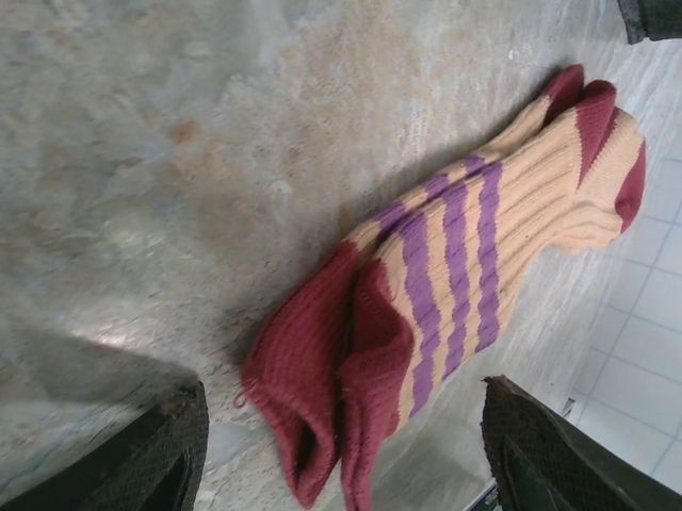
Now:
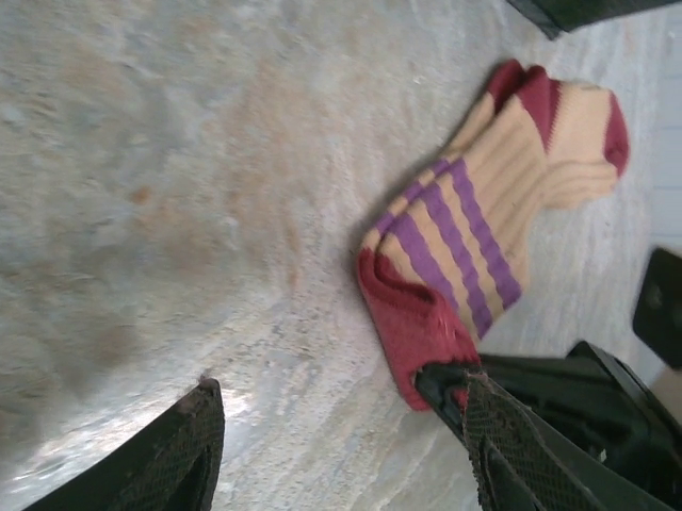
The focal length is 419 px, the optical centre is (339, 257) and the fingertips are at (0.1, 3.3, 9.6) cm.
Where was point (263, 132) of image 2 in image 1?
[348, 78]
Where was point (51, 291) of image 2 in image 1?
[35, 250]
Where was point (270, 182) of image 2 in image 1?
[338, 145]
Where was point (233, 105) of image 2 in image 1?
[324, 33]
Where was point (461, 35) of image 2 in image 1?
[564, 12]
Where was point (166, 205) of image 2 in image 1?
[214, 153]
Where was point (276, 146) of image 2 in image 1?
[357, 100]
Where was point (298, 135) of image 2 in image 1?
[383, 92]
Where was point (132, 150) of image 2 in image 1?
[186, 64]
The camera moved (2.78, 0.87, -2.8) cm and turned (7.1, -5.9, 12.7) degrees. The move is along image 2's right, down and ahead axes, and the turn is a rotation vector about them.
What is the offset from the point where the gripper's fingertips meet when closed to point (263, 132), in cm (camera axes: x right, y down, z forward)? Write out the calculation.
Match in image 1: (348, 78)
Lens distortion: small
Corrected for the turn = (348, 78) rotated by (-7.1, 5.9, -12.7) degrees = (357, 133)
Disparity in x = 357 - 263 = 94 px
Pixels from centre = 357 - 339 = 18 px
Depth = (focal length * move right - pixels from centre * move ahead) / disparity = (419 * 2.78 - 18 * (-2.8)) / 94 = (1164.82 - (-50.4)) / 94 = 1215.22 / 94 = 12.9 cm
Right of the camera = (x - centre x) * depth / focal length = (263 - 339) * 12.9 / 419 = -2.3 cm
Down from the camera = (y - centre y) * depth / focal length = (132 - 257) * 12.9 / 419 = -3.8 cm
Offset = (right, down, depth) - fingertips = (-2.3, -3.8, 12.9) - (0.1, 3.3, 9.6) = (-2.4, -7.1, 3.3) cm
Between the fingers? no
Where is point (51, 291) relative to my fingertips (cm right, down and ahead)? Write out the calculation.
Match in image 1: (35, 250)
Lens distortion: small
Corrected for the turn = (35, 250) rotated by (-7.1, 5.9, -12.7) degrees = (103, 360)
Disparity in y = 360 - 291 = 69 px
Pixels from centre = 360 - 257 = 103 px
Depth = (focal length * move down - pixels from centre * move ahead) / disparity = (419 * 0.87 - 103 * (-2.8)) / 69 = (364.53 - (-288.4)) / 69 = 652.93 / 69 = 9.5 cm
Right of the camera = (x - centre x) * depth / focal length = (51 - 339) * 9.5 / 419 = -6.5 cm
Down from the camera = (y - centre y) * depth / focal length = (291 - 257) * 9.5 / 419 = 0.8 cm
Offset = (right, down, depth) - fingertips = (-6.5, 0.8, 9.5) - (0.1, 3.3, 9.6) = (-6.6, -2.5, -0.1) cm
Between the fingers? no
